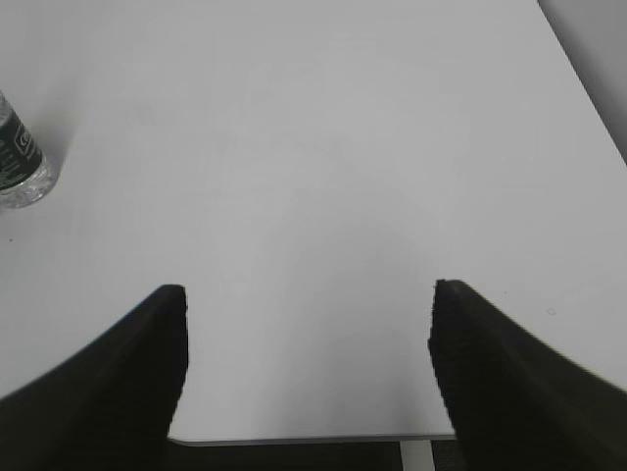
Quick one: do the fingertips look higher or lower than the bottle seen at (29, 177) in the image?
lower
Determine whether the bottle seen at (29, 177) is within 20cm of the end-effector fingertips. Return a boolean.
false
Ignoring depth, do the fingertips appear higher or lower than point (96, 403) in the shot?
higher
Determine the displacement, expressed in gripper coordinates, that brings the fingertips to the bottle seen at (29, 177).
22.4cm left / 6.0cm down / 28.0cm forward
